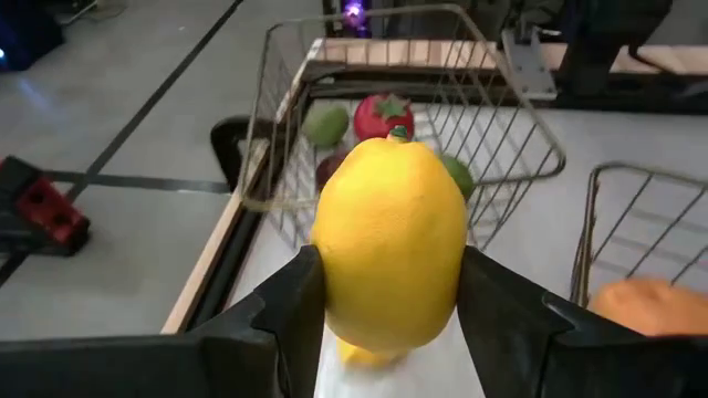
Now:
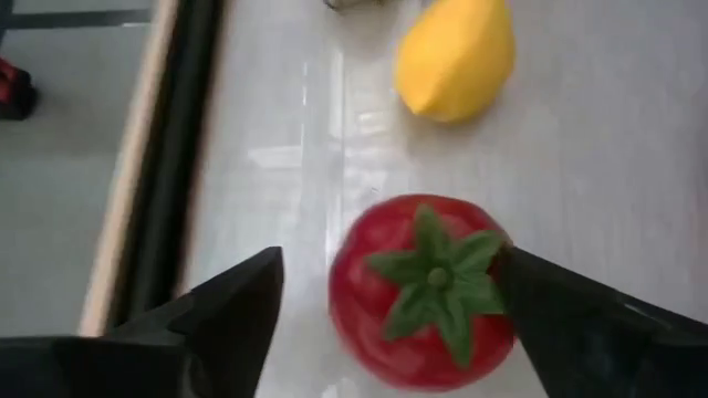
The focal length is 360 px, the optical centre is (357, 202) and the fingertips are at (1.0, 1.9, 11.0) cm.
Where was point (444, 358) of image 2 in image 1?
out of view
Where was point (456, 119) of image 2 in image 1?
[382, 361]
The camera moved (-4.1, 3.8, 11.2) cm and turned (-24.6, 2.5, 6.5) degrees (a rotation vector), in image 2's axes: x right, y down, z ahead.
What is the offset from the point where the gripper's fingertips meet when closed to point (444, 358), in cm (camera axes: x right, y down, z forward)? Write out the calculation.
In image 1: out of view, so can't triangulate
Depth by eye ≈ 9.9 cm
Right of the camera = (x − centre x) × depth ÷ focal length = (444 − 357) × 9.9 ÷ 360 = 2.4 cm
Down from the camera = (y − centre y) × depth ÷ focal length = (358 − 202) × 9.9 ÷ 360 = 4.3 cm
Offset = (right, down, depth) − fingertips = (2.4, 4.3, 9.9) − (1.0, 1.9, 11.0) = (1.4, 2.4, -1.1) cm
Would the fingertips close on that exact spot? no
